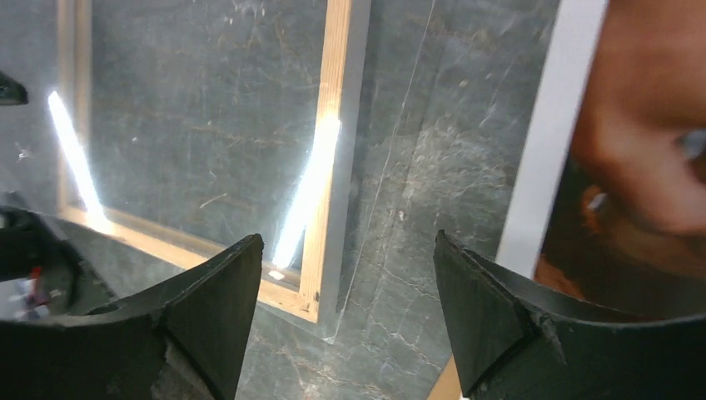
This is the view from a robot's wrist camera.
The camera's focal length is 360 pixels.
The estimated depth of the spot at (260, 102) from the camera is 246 millimetres.
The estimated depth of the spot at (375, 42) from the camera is 200 millimetres.
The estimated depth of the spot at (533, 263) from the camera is 162 millimetres.
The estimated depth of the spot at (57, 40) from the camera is 392 millimetres.
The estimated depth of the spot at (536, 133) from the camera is 158 millimetres.
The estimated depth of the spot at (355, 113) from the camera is 205 millimetres.
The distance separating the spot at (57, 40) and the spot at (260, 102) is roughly 318 millimetres.
